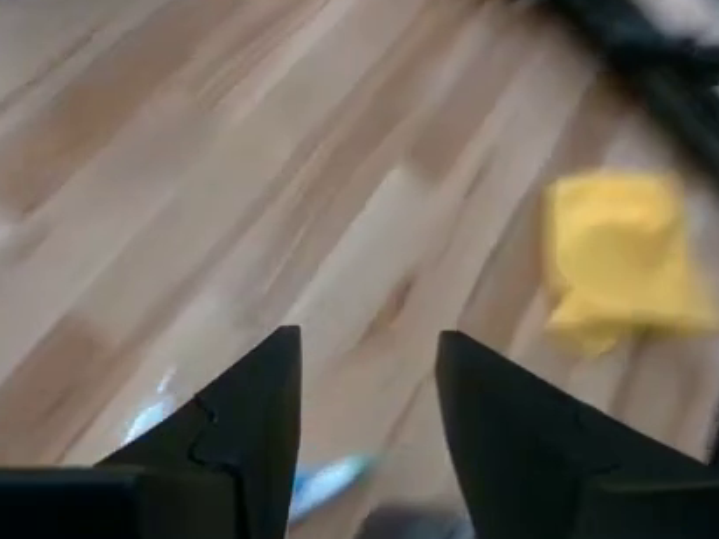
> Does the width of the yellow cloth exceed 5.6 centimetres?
yes
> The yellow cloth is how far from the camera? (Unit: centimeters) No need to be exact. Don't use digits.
thirty-nine centimetres
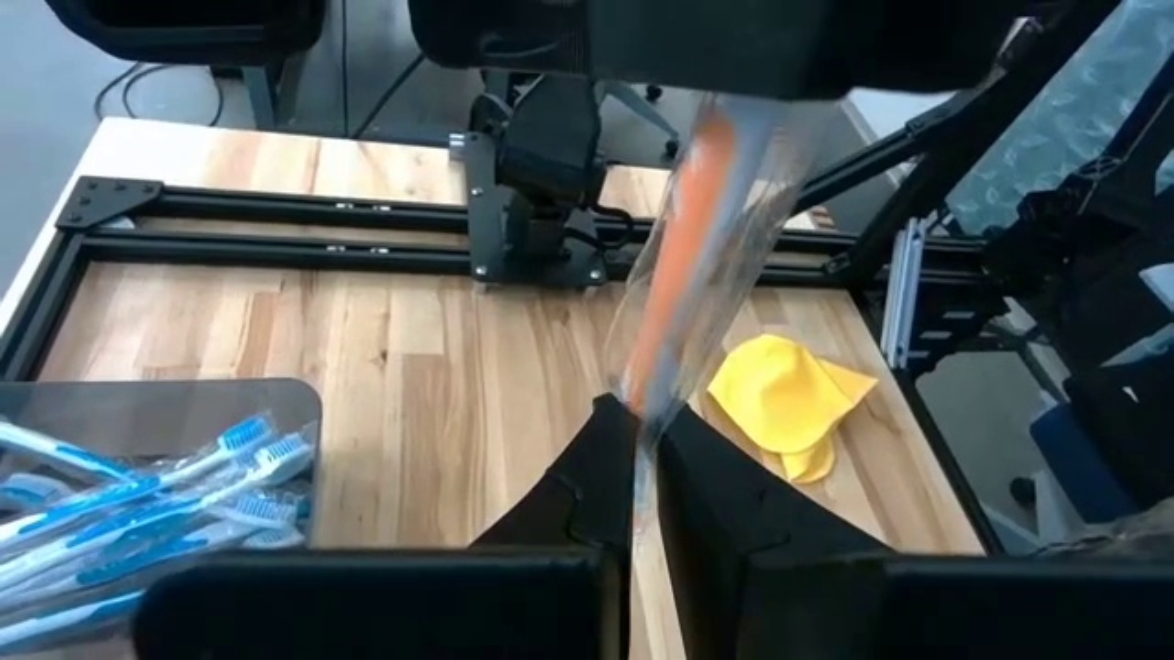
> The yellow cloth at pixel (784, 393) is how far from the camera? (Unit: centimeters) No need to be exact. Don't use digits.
fifty-two centimetres
